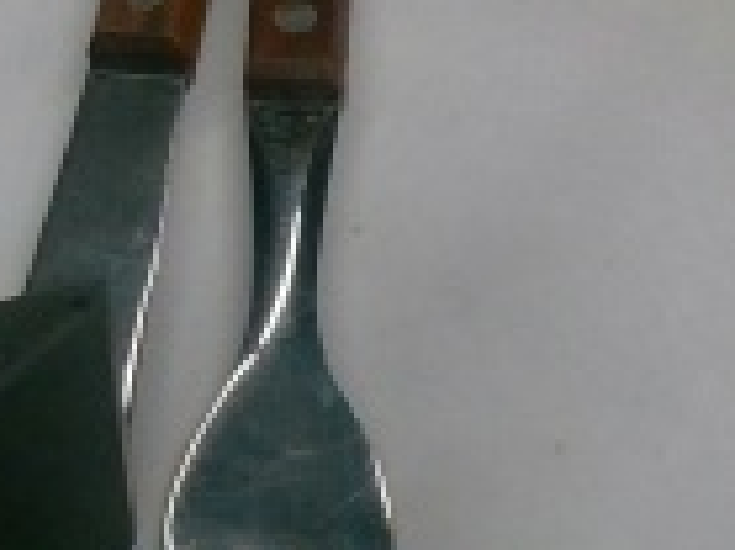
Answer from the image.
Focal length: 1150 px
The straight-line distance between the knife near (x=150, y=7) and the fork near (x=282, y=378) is 6 centimetres.
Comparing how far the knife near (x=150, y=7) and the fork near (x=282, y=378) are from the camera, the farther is the knife.
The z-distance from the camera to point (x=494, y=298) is 15 centimetres.
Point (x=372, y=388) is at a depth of 14 centimetres.
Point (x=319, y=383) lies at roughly 14 centimetres from the camera.
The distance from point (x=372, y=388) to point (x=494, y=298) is 2 centimetres.
